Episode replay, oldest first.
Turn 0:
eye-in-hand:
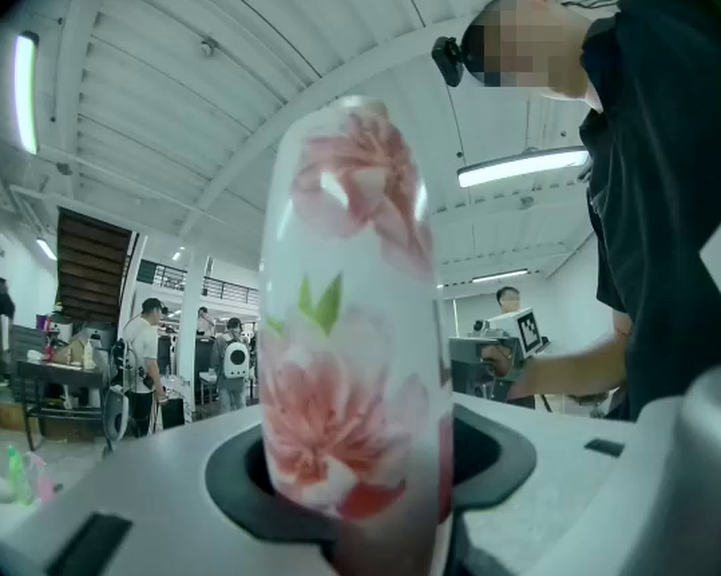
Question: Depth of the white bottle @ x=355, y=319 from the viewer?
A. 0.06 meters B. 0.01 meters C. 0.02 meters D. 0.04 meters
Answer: A.

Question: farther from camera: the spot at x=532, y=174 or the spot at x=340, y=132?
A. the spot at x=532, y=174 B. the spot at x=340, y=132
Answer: A.

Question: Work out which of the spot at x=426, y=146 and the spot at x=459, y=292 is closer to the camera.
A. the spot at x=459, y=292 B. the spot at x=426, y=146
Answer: B.

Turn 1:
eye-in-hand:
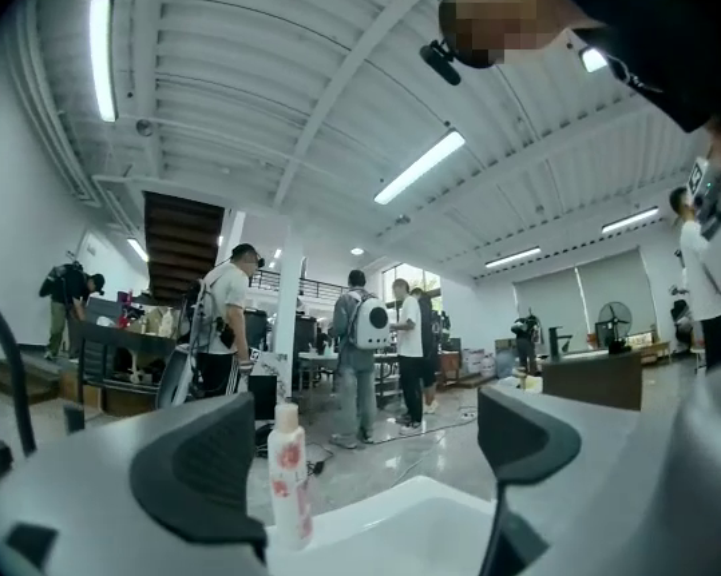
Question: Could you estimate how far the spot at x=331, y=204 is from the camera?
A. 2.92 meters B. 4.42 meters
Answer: A.

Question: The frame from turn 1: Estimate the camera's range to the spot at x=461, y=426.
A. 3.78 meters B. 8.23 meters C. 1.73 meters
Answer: C.

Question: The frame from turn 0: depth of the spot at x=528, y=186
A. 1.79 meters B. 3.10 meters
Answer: A.

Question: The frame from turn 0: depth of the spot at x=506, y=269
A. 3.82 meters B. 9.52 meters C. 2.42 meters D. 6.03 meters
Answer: A.

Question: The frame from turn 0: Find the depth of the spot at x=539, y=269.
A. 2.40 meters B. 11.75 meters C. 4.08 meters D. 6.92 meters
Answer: C.

